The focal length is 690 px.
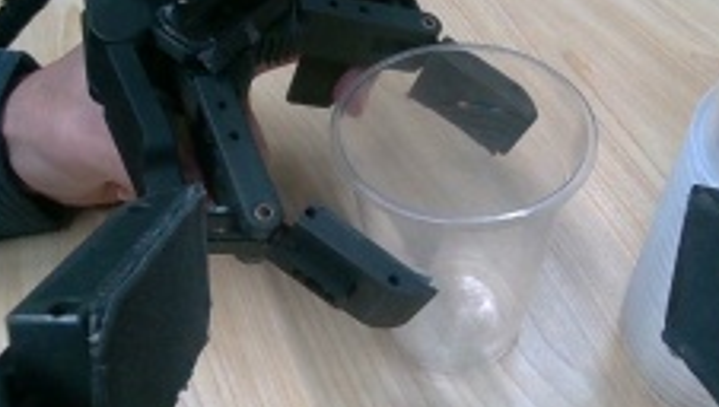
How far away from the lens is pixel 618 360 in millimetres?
236

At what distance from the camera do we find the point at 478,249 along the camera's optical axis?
7.12 inches

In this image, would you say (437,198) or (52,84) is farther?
(52,84)

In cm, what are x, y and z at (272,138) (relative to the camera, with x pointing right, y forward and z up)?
(-4.1, 32.5, 3.1)

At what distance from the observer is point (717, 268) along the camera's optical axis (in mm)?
89

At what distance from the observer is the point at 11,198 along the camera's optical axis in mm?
272

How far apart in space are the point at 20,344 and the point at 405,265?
0.389 ft

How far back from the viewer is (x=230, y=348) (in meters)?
0.252

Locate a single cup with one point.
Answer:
[466, 201]

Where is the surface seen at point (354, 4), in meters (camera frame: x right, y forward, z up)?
(-0.001, 0.222, 0.064)

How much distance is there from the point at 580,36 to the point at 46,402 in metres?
0.341

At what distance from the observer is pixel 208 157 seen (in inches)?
7.54

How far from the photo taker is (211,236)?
7.08 inches

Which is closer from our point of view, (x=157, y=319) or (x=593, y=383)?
(x=157, y=319)

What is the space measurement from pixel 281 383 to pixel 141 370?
0.168m

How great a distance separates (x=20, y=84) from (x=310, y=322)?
142 millimetres

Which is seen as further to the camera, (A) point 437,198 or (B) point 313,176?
(B) point 313,176

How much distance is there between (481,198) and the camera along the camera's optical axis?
0.229 m
